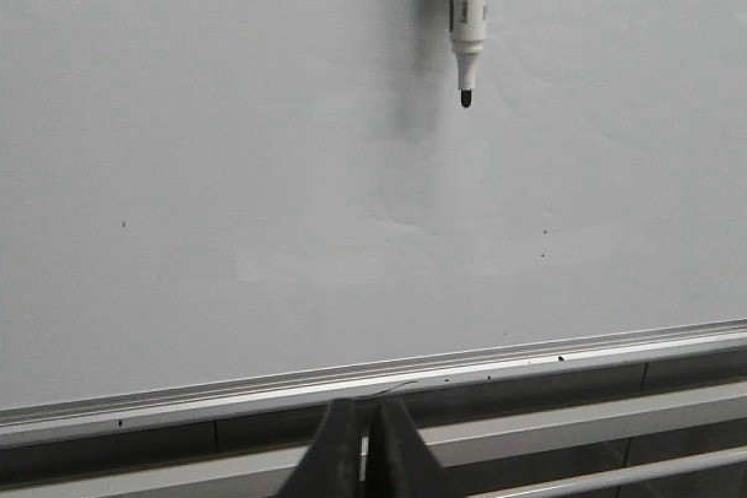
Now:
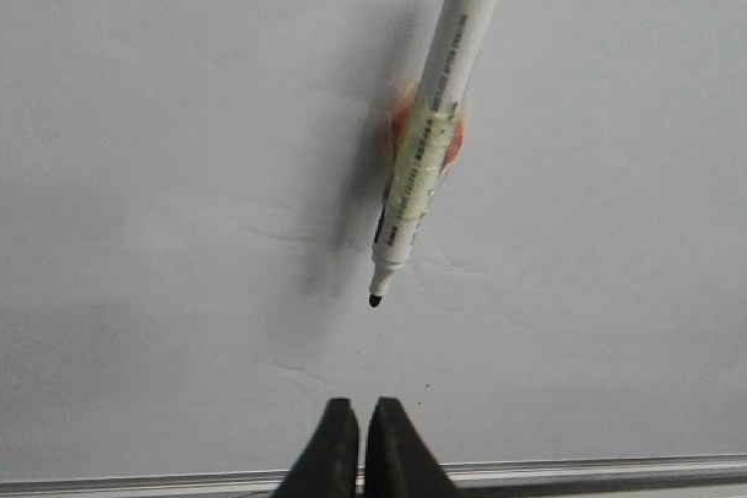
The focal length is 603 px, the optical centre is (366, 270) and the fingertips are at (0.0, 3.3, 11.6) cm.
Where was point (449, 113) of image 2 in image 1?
out of view
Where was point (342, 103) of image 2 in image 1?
out of view
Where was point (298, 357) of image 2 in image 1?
[412, 209]
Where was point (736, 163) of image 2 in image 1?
out of view
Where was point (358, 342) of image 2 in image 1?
[465, 182]
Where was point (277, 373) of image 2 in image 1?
[396, 232]
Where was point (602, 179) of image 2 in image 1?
out of view
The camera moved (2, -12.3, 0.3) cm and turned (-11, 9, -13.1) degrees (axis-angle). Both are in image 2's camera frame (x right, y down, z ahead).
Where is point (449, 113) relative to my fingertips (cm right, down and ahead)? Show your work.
Match in image 1: out of view, so can't triangulate
Estimated depth: about 19.2 cm
Right of the camera = (x - centre x) * depth / focal length = (449 - 366) * 19.2 / 603 = 2.6 cm
Down from the camera = (y - centre y) * depth / focal length = (113 - 270) * 19.2 / 603 = -5.0 cm
Offset = (right, down, depth) - fingertips = (2.6, -5.0, 19.2) - (0.0, 3.3, 11.6) = (2.6, -8.3, 7.6) cm
Would closing now pinch that exact spot? no
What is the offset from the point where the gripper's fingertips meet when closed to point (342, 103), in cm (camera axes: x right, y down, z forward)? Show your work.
Match in image 1: out of view, so can't triangulate
Estimated depth: about 20.6 cm
Right of the camera = (x - centre x) * depth / focal length = (342 - 366) * 20.6 / 603 = -0.8 cm
Down from the camera = (y - centre y) * depth / focal length = (103 - 270) * 20.6 / 603 = -5.7 cm
Offset = (right, down, depth) - fingertips = (-0.8, -5.7, 20.6) - (0.0, 3.3, 11.6) = (-0.8, -9.0, 9.0) cm
Would closing now pinch that exact spot? no
